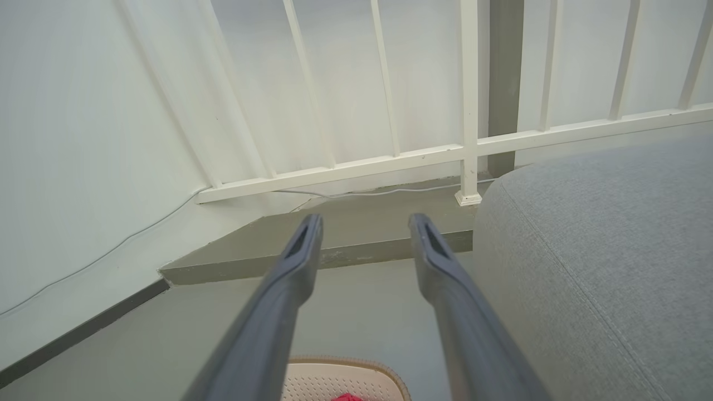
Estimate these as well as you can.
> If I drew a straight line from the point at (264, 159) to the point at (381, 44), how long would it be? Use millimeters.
449
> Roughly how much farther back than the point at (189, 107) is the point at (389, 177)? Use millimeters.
226
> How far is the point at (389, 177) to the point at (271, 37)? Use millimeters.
612
